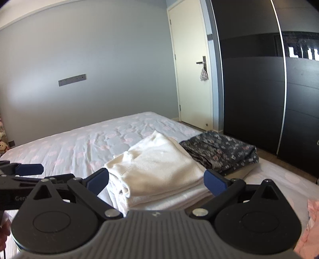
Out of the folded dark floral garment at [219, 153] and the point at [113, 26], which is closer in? folded dark floral garment at [219, 153]
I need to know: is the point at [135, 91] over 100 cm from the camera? Yes
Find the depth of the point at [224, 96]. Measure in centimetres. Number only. 178.4
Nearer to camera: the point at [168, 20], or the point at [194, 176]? point at [194, 176]
